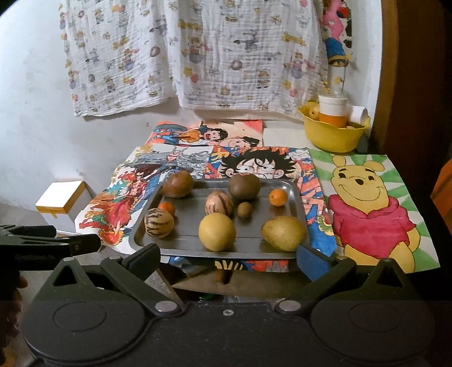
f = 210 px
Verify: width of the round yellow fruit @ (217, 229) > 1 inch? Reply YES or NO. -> YES
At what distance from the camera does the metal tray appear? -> 13.7 inches
